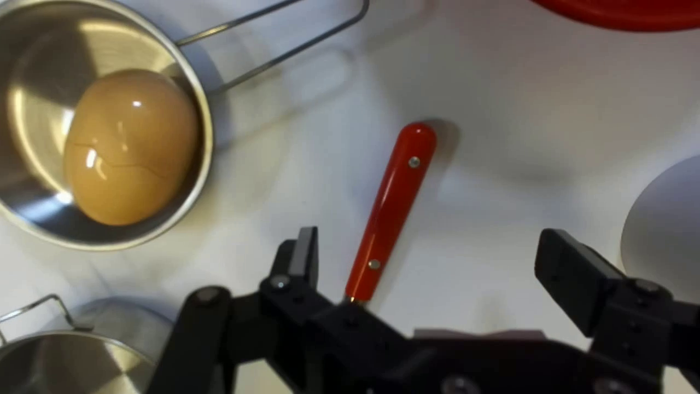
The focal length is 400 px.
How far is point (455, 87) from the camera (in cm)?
17.9
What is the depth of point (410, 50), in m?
0.174
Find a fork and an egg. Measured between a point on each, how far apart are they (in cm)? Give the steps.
Fork: pixel (388, 214), depth ≈ 18.6 cm
Egg: pixel (132, 148), depth ≈ 14.7 cm
Offset in the image plane ≈ 10.0 cm
Depth offset = 18.6 − 14.7 = 3.9 cm
Distance = √(offset in the image plane² + depth offset²) = √(10.0² + 3.9²) = 10.7 cm
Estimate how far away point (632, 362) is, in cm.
8.1
